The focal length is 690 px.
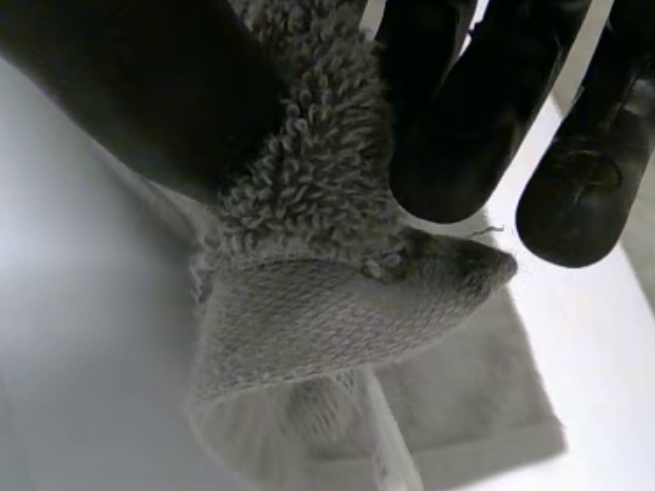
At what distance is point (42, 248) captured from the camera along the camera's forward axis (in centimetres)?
23.1

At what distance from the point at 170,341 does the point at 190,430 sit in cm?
3.2

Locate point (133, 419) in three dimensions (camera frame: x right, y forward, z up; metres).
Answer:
(-0.063, 0.225, -0.057)

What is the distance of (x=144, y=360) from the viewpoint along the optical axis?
0.237m

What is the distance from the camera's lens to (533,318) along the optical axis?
1.428ft

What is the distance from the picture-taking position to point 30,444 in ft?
0.657

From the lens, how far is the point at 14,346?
0.210 m

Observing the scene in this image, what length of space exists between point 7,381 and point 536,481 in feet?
0.898

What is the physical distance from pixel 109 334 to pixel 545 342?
29.4 cm

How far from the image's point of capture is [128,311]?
0.241m

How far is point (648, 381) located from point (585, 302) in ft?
0.301

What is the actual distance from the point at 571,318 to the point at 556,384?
0.072 meters

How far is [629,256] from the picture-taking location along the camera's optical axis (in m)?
0.606

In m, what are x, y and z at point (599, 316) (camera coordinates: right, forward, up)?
(0.204, 0.508, -0.053)

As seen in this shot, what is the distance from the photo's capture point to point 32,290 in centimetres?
22.2

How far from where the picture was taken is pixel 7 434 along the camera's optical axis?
19.7 centimetres

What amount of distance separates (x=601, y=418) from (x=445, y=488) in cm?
18.3

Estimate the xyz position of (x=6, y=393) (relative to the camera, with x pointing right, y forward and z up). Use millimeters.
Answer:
(-94, 202, -43)
